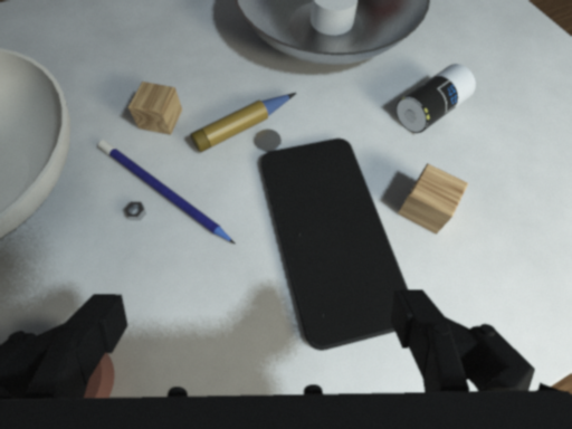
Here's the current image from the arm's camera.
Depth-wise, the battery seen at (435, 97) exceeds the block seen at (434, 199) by 4.2cm.
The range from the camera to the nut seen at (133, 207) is 28.8cm.
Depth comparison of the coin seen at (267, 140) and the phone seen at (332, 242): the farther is the coin.
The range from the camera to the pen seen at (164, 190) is 29.0cm.
